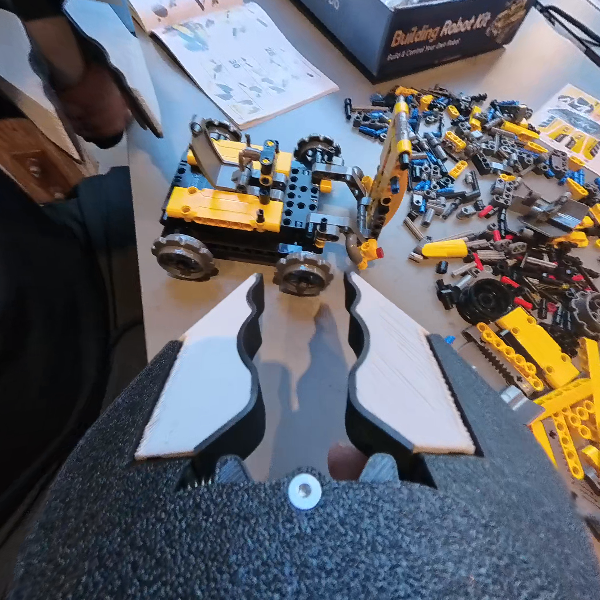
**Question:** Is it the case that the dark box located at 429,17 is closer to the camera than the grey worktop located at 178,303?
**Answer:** No

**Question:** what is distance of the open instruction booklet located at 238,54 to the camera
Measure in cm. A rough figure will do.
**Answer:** 32

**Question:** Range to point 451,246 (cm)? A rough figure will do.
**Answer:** 23

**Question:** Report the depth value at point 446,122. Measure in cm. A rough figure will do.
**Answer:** 31

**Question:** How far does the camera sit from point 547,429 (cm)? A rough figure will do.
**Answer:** 18

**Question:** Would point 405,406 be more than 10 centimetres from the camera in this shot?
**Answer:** No

